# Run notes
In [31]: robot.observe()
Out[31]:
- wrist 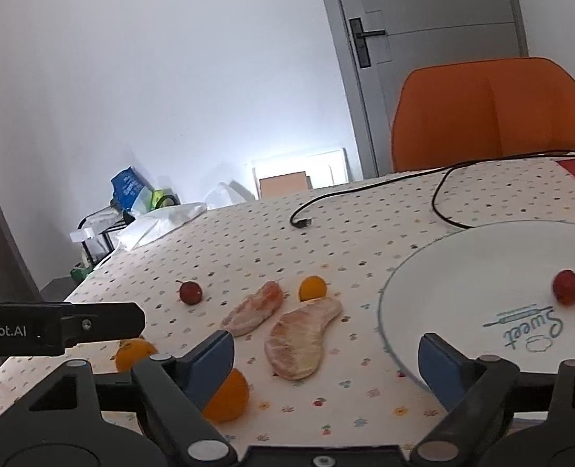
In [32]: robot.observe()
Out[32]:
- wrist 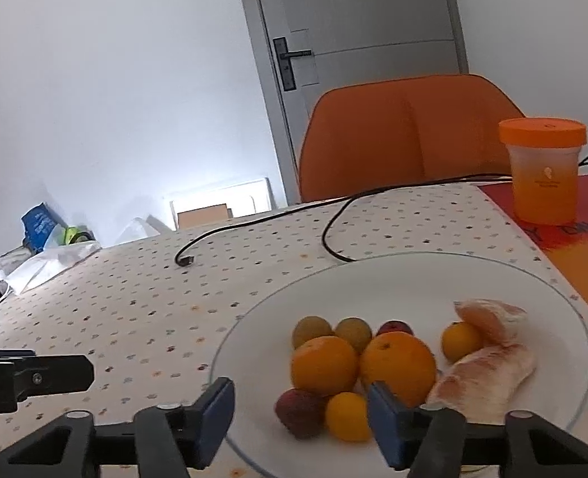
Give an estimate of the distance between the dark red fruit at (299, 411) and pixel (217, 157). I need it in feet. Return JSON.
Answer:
{"estimate_ft": 5.6}
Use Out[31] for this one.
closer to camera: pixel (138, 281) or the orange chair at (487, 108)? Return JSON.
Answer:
{"estimate": "pixel (138, 281)"}
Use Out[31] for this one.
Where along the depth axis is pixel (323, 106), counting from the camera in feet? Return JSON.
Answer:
{"estimate_ft": 5.8}
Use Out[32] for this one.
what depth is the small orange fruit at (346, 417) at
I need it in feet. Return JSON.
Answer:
{"estimate_ft": 0.6}
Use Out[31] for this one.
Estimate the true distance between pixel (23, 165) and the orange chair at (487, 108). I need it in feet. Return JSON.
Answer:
{"estimate_ft": 8.9}
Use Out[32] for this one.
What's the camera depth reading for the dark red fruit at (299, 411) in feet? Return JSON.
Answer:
{"estimate_ft": 0.6}
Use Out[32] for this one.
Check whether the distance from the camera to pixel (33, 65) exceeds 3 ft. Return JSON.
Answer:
{"estimate": true}
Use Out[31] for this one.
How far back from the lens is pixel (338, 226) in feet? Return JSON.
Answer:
{"estimate_ft": 1.6}
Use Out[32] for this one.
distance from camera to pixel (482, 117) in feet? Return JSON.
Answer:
{"estimate_ft": 2.4}
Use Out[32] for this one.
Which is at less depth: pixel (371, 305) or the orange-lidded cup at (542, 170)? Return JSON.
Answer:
{"estimate": "pixel (371, 305)"}
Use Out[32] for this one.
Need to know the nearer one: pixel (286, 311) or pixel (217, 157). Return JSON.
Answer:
{"estimate": "pixel (286, 311)"}
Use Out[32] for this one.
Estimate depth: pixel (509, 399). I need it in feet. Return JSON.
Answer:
{"estimate_ft": 0.6}
